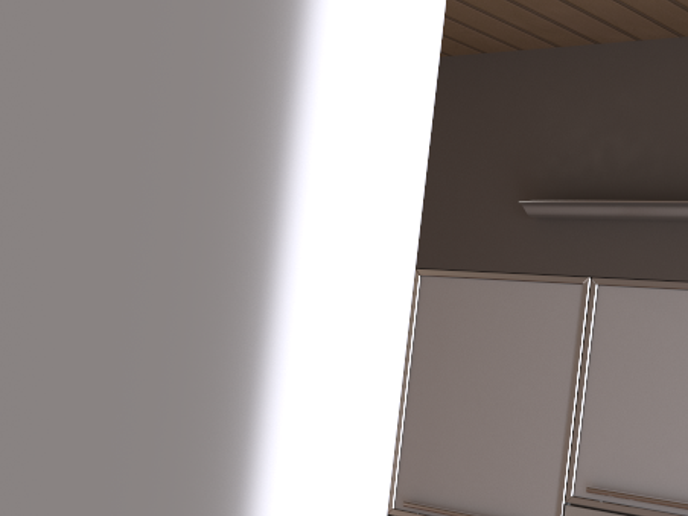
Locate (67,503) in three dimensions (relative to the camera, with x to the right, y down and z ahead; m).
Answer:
(-0.13, 0.11, 0.61)

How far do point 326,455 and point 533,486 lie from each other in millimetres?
3186

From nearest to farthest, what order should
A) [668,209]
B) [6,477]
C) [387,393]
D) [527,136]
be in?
1. [6,477]
2. [387,393]
3. [668,209]
4. [527,136]

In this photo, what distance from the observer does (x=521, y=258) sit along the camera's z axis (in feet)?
13.0

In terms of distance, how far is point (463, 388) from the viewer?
4048 millimetres

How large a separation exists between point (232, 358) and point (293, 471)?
0.27 feet

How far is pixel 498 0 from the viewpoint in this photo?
11.7 ft

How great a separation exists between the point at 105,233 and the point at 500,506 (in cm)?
342

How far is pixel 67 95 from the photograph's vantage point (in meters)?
0.61

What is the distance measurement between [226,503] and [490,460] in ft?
10.9

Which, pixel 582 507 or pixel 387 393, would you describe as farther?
pixel 582 507

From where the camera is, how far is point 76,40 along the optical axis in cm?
61

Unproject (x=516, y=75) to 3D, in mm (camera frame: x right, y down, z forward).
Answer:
(500, -529, 4072)

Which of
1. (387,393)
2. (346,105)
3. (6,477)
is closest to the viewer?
(6,477)

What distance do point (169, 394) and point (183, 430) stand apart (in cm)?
2

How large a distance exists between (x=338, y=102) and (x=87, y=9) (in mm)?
182

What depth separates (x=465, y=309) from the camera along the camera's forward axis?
408 centimetres

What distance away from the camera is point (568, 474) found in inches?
149

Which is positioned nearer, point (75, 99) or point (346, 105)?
point (75, 99)

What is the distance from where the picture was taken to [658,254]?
146 inches

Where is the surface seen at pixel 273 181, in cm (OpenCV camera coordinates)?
(-4, -4, 72)

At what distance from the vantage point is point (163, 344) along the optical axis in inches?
25.9

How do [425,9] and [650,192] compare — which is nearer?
[425,9]
